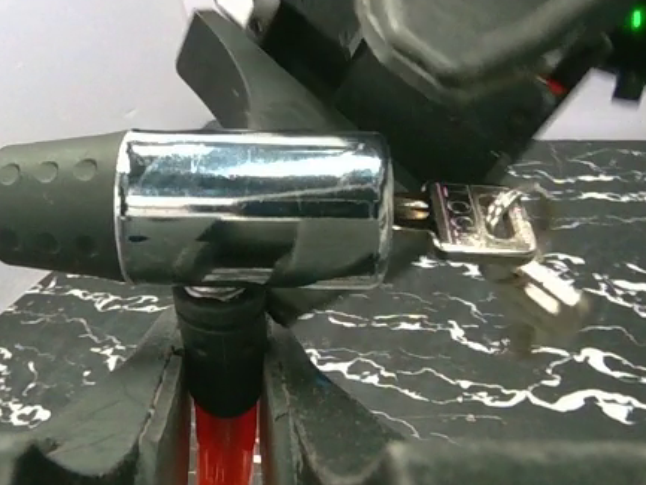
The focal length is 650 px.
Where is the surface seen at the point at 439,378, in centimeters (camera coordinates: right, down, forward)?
(8.6, 10.2, 50.1)

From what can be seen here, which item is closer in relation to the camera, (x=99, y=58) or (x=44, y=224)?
(x=44, y=224)

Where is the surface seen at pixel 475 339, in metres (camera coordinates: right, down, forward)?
(0.118, 0.077, 0.528)

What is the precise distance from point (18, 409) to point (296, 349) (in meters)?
0.542

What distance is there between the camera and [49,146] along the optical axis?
0.309ft

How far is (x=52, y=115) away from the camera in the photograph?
753 millimetres

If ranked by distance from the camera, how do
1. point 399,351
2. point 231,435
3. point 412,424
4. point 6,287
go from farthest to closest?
1. point 6,287
2. point 399,351
3. point 412,424
4. point 231,435

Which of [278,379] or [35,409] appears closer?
[278,379]

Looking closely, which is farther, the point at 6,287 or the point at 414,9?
the point at 6,287

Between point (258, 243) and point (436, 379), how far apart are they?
431 millimetres

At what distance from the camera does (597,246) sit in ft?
1.945

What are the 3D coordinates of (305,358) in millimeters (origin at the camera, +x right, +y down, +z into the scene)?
(-3, 20, 110)

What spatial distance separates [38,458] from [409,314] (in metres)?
0.543

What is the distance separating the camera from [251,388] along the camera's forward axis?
4.40 inches

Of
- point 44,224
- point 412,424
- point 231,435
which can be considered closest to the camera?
point 44,224

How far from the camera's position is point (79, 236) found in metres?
0.090

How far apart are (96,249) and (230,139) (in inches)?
1.01

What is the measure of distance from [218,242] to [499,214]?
44mm

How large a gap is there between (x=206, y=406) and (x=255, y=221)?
40 mm

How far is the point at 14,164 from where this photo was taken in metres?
0.093

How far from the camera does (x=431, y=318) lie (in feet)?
1.833

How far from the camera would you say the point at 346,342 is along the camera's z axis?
55.3cm

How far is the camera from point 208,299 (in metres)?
0.101
